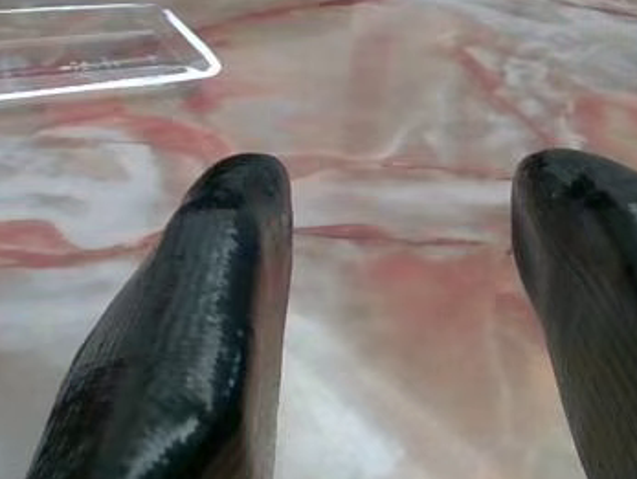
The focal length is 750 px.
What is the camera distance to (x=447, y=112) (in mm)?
344

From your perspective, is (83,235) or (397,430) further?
(83,235)

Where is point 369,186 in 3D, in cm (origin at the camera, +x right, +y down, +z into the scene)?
(1.9, -2.0, 27.9)

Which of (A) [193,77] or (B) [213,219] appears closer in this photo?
(B) [213,219]

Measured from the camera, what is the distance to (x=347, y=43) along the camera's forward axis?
415 millimetres

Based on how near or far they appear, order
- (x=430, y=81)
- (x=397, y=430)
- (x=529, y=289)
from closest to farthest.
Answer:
(x=529, y=289) < (x=397, y=430) < (x=430, y=81)

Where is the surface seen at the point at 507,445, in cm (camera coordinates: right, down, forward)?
(4.6, 4.9, 18.1)

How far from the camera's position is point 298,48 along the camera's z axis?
1.310 ft

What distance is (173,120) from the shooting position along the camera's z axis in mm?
311

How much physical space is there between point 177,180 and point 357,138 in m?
0.08

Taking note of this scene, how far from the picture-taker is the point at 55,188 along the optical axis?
0.26m

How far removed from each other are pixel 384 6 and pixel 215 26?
123mm

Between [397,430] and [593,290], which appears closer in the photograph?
[593,290]

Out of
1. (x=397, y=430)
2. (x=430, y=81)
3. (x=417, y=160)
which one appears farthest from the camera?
(x=430, y=81)

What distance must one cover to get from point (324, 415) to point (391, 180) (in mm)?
124

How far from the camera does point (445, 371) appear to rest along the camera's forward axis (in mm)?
200

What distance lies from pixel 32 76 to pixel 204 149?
0.340 ft

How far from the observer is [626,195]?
7.4cm

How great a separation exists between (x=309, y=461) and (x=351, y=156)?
0.15 m

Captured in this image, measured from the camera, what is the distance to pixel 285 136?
30.9 cm

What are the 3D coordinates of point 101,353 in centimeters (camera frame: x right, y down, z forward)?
(-1.9, 1.0, 6.4)

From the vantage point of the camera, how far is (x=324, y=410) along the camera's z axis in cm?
18.5

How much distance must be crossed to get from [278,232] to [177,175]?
0.20 metres
